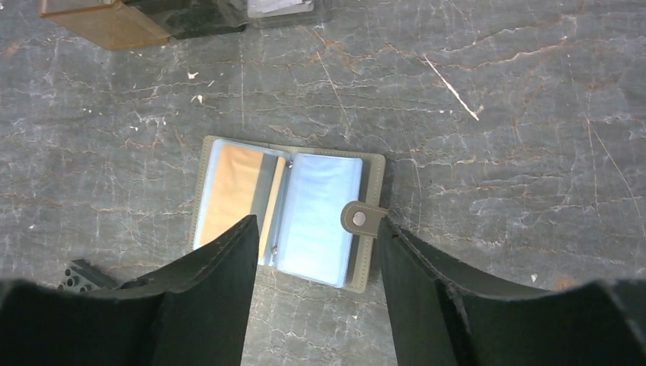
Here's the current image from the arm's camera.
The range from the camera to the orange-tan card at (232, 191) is 0.269 metres.
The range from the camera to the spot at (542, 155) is 0.241 metres.
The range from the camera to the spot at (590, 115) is 0.237 metres.
